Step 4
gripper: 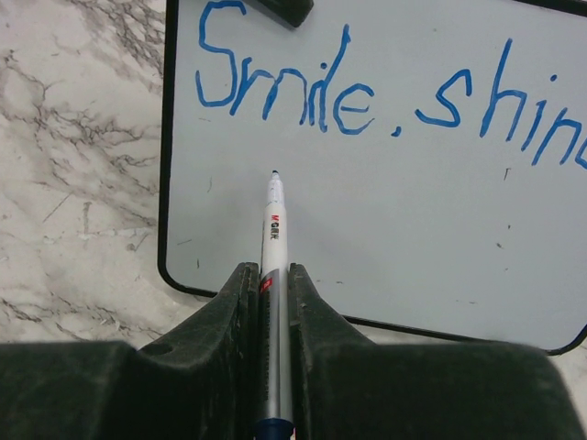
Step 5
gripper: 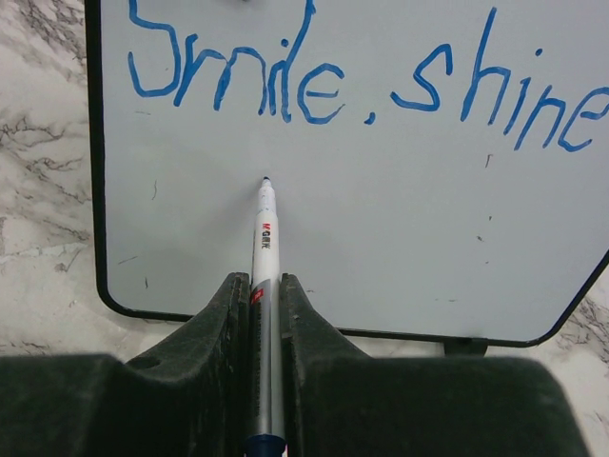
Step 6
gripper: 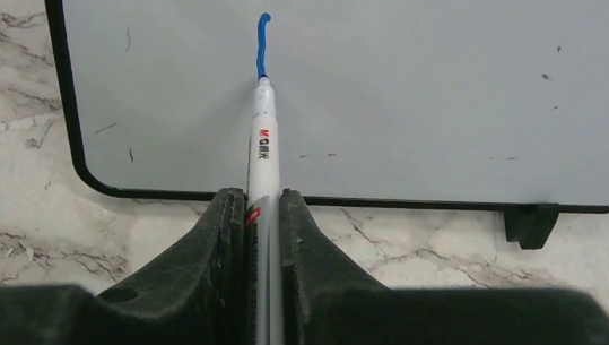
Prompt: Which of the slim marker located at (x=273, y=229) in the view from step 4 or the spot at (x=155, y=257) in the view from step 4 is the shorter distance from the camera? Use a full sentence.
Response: The nearer to the camera, of the slim marker located at (x=273, y=229) in the view from step 4 and the spot at (x=155, y=257) in the view from step 4, is the slim marker located at (x=273, y=229) in the view from step 4.

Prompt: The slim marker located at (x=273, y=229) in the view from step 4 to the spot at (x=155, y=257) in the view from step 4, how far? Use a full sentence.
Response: The actual distance between the slim marker located at (x=273, y=229) in the view from step 4 and the spot at (x=155, y=257) in the view from step 4 is close to 17.2 cm.

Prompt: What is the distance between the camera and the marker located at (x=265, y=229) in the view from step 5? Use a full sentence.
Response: The marker located at (x=265, y=229) in the view from step 5 sits 15.9 cm from the camera.

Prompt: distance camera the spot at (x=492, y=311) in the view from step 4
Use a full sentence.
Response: The spot at (x=492, y=311) in the view from step 4 appears at a camera distance of 26.9 cm.

